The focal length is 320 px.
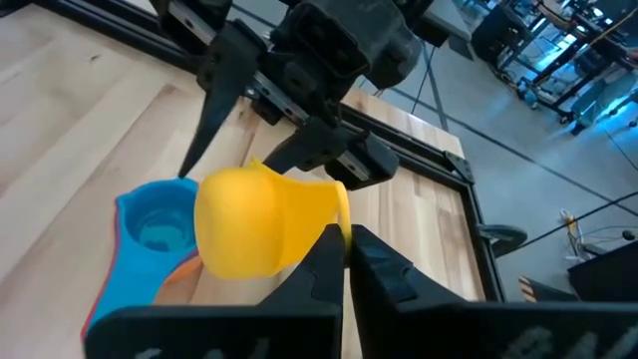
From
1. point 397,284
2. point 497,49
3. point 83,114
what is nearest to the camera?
point 397,284

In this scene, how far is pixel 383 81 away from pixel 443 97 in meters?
3.08

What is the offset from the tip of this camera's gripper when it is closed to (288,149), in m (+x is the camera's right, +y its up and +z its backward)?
(-0.029, 0.040, -0.102)

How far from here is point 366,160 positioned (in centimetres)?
22.2

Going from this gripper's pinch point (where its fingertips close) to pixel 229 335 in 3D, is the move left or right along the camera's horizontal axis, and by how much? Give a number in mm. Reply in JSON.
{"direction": "left", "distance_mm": 20}

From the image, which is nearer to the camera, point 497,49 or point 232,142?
point 232,142

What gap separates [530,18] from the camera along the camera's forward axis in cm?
389.2

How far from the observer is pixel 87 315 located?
261 millimetres

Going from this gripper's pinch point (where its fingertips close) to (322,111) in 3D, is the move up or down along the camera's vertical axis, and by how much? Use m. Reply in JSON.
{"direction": "up", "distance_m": 0.065}

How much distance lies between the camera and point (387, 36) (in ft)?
0.60

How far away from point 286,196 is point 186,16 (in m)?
0.13

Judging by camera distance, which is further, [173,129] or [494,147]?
[494,147]

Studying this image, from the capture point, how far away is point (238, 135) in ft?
1.49

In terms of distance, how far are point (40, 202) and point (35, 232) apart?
3.1cm

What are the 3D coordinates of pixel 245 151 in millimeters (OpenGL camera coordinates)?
(-97, 43, -443)

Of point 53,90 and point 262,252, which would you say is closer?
point 262,252

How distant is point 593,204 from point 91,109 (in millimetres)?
3850

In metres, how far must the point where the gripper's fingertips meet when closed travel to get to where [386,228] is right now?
0.37

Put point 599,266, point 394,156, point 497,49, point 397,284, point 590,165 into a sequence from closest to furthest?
point 397,284
point 394,156
point 599,266
point 590,165
point 497,49

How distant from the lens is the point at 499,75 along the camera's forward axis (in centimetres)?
402.9

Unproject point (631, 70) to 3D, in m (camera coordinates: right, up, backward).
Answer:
(3.428, 1.219, -3.501)

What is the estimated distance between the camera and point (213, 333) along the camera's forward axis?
1.40 inches

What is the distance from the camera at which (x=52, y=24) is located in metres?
0.43

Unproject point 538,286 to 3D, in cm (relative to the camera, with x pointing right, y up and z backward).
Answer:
(132.8, -62.4, -191.6)

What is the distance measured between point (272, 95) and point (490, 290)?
1.438 feet

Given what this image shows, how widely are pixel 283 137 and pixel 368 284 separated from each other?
0.43m

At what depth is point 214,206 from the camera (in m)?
0.17
